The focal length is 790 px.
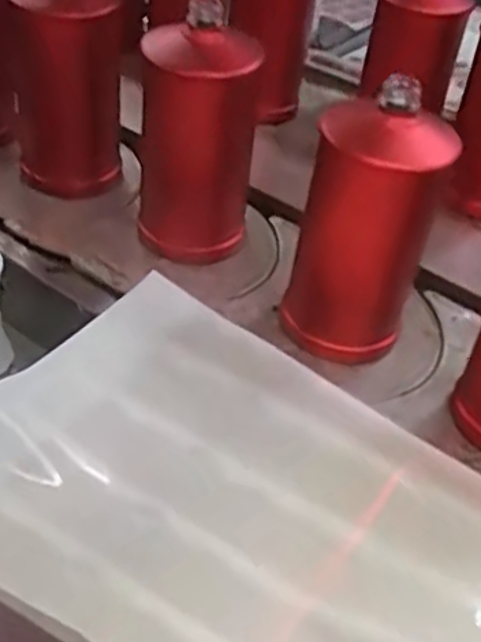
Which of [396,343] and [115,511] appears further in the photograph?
[396,343]

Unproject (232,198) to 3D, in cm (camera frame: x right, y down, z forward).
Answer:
(-0.6, -9.7, 63.0)

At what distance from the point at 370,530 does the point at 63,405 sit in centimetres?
18.1

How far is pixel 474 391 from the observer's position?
520mm

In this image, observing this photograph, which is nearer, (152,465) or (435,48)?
(152,465)

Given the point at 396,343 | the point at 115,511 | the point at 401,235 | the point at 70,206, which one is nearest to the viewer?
the point at 115,511

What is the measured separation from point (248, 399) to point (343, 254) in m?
0.131

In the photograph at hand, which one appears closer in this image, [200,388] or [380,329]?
[200,388]

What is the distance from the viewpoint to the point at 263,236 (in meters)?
0.681

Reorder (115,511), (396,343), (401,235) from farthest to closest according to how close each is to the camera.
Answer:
(396,343)
(401,235)
(115,511)

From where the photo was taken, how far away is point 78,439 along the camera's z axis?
428 mm

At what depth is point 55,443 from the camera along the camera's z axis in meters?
0.420

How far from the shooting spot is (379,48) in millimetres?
779

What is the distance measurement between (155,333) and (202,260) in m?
0.164

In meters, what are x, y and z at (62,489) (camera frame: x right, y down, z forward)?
(-0.091, 0.086, 0.403)

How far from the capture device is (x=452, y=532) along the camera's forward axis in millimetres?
413

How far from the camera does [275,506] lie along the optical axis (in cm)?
41.1

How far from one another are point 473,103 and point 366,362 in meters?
0.296

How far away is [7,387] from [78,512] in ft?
0.282

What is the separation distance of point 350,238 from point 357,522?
197mm

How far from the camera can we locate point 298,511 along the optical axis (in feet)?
1.351

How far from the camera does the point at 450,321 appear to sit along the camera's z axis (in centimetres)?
62.5

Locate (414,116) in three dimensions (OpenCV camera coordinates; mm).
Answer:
(107, -125, 488)
